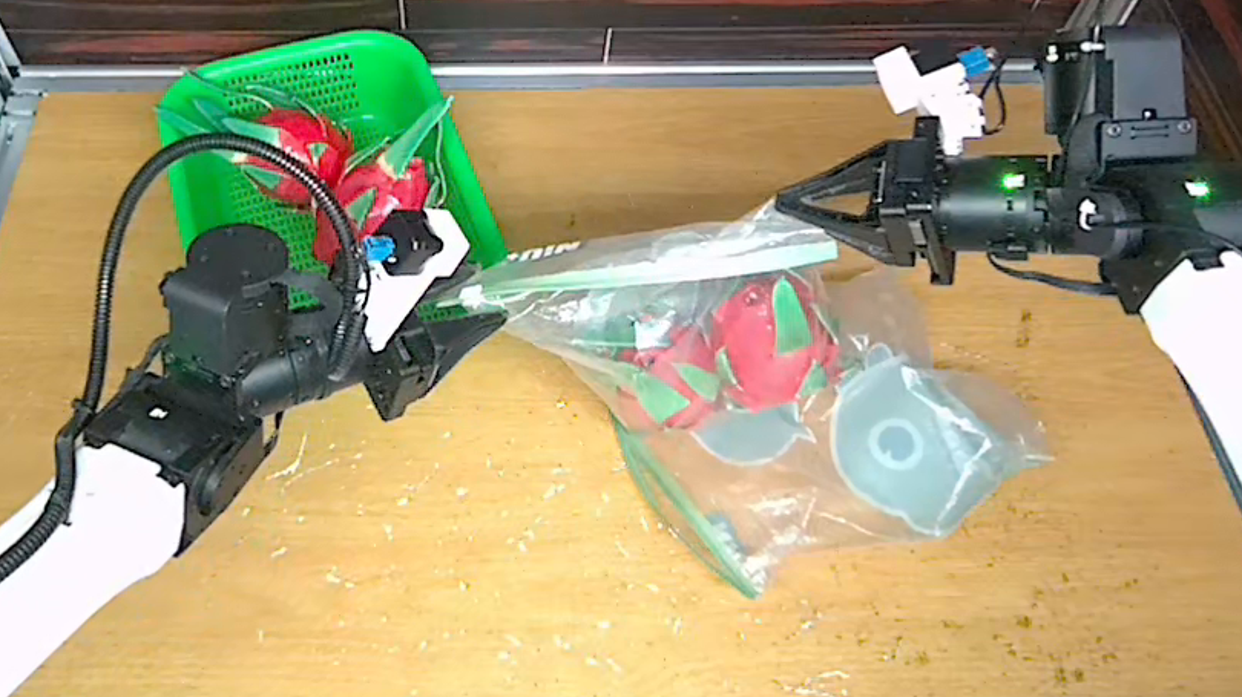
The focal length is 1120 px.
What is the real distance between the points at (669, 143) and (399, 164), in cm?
34.3
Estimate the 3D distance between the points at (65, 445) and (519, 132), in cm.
68.1
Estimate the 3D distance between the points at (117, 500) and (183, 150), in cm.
19.6
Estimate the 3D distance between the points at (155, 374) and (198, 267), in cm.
7.8
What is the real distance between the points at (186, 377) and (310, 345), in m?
0.080
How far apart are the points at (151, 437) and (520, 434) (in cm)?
42.8
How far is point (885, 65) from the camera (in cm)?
71.6
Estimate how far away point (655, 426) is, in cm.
88.1
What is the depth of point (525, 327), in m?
0.766
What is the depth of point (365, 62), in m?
1.132
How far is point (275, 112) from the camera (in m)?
1.079
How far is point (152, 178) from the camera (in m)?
0.668
